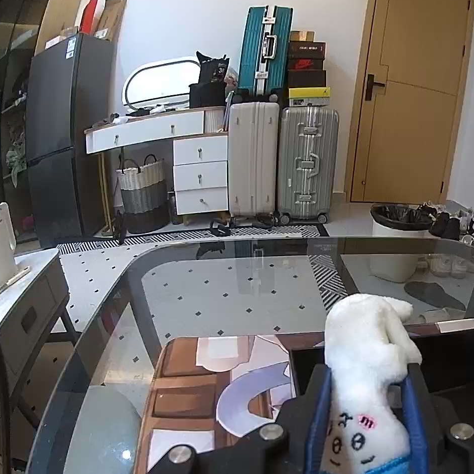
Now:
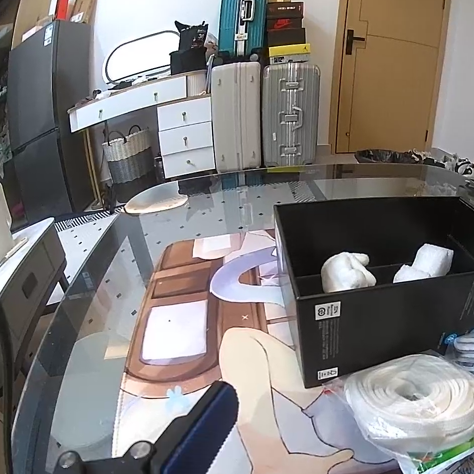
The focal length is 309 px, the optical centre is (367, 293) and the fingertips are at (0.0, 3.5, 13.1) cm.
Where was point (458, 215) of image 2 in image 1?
out of view
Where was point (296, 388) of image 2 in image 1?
out of view
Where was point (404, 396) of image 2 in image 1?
out of view
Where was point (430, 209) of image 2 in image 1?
[466, 337]
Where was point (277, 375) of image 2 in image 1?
out of view
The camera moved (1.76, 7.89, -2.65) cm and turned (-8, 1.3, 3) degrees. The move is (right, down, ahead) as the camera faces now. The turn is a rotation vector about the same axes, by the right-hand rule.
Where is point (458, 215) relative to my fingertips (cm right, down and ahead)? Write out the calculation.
Same point in image 1: out of view, so can't triangulate
Depth ≈ 27.9 cm
Right of the camera ≈ 8.7 cm
Down from the camera ≈ -7.5 cm
Offset = (right, down, depth) - fingertips = (8.7, -7.5, 27.9) - (0.0, 3.5, 13.1) = (8.7, -11.0, 14.8) cm
Would the fingertips close on that exact spot? no
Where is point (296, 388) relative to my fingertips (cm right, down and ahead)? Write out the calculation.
Same point in image 1: out of view, so can't triangulate
Depth ≈ 18.4 cm
Right of the camera ≈ -4.4 cm
Down from the camera ≈ 6.0 cm
Offset = (right, down, depth) - fingertips = (-4.4, 6.0, 18.4) - (0.0, 3.5, 13.1) = (-4.4, 2.5, 5.3) cm
Would the fingertips close on that exact spot? no
